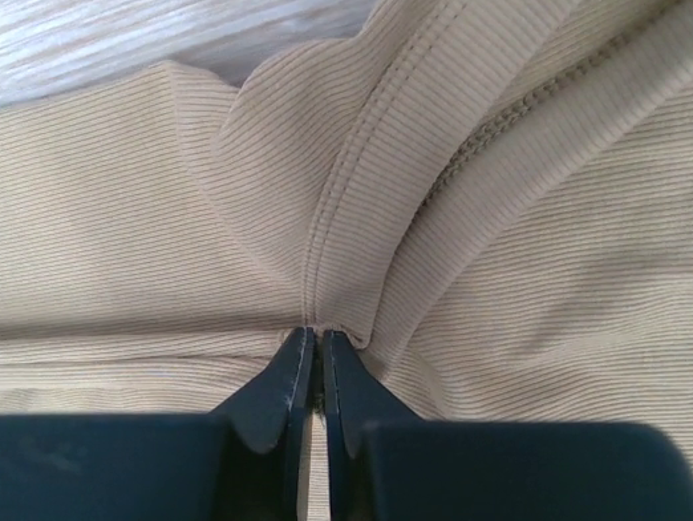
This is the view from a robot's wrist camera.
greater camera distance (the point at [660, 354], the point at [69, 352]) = the point at [69, 352]
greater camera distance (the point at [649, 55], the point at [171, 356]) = the point at [171, 356]
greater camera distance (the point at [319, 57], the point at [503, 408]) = the point at [503, 408]
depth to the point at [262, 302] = 16.6 centimetres
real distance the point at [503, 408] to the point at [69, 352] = 15.4 centimetres
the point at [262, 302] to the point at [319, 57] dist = 7.7 centimetres
